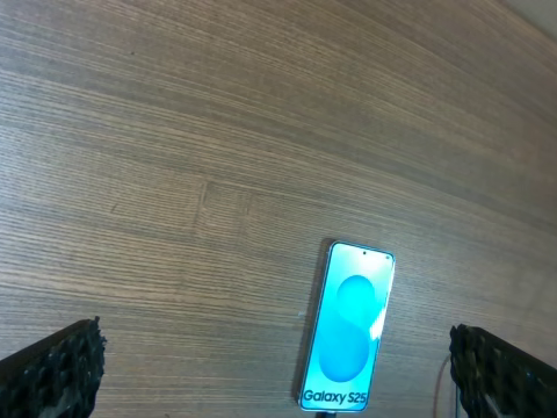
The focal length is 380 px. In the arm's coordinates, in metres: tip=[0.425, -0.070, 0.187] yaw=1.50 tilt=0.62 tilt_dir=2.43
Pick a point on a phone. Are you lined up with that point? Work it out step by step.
Phone: at (360, 266)
Spot straight below the gripper: (175, 261)
Offset right in the image ≈ 0.160 m
Offset up in the image ≈ -0.009 m
Image right, in the arm's axes = (cos(yaw), sin(yaw)) = (cos(1.50), sin(1.50)) = (0.071, 0.997)
Image up, in the arm's axes = (-sin(yaw), cos(yaw)) = (-0.997, 0.071)
Move = offset right × image right + offset up × image up = 0.160 × (0.071, 0.997) + (-0.009) × (-0.997, 0.071) = (0.020, 0.159) m
Goal = tip + move = (0.425, -0.070) + (0.020, 0.159) = (0.445, 0.089) m
Length of the move = √(0.020² + 0.159²) = 0.160 m
Lined up (within 0.02 m)? 0.160 ≥ 0.02, so no
